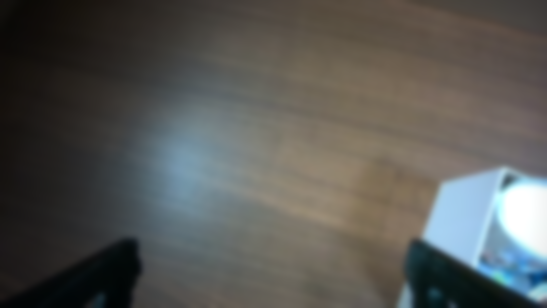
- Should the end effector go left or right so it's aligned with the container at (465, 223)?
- Right.
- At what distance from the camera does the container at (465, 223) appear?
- I'd estimate 28.6 centimetres.
